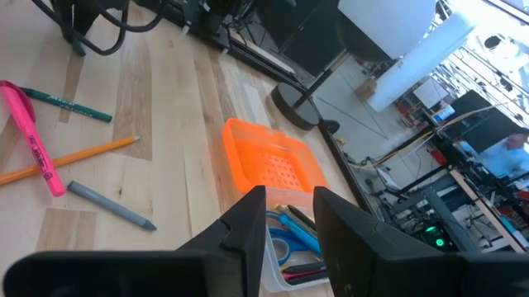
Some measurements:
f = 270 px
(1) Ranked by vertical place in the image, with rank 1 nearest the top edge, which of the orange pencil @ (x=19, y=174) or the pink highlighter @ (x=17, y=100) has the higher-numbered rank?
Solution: The orange pencil
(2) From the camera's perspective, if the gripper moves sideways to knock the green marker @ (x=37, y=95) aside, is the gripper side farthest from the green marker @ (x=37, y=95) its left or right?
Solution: Right
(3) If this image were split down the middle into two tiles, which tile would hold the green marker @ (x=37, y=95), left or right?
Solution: Left
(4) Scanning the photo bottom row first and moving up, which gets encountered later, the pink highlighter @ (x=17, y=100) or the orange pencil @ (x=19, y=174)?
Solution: The pink highlighter
